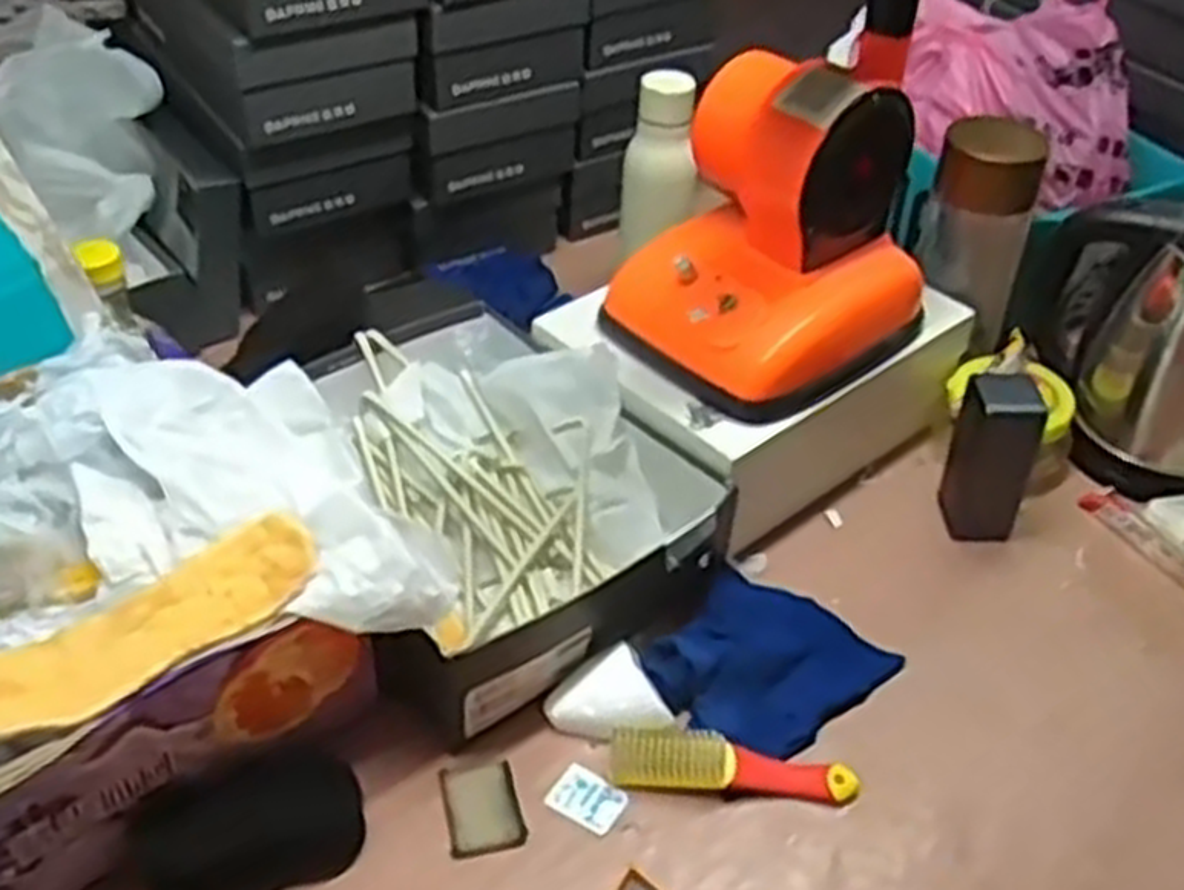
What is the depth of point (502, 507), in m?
0.856
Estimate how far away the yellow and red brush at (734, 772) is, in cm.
78.0
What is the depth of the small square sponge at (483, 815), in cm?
75.8
